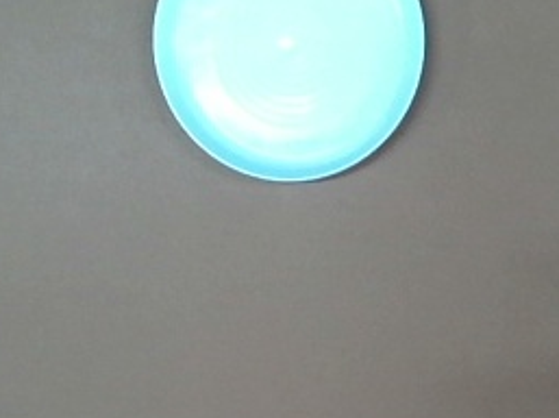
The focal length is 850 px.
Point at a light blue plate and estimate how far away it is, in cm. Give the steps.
Position in the image: (286, 16)
Opposite edges: (153, 40), (423, 40)
Size in pixels = 423 - 153 = 270 px
Actual size: about 18.4 cm
Depth = focal length * actual size / size in pixels = 850 * 18.4 / 270 = 57.9 cm
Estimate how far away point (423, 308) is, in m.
0.614
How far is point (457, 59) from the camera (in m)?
0.584
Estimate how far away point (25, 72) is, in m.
0.596
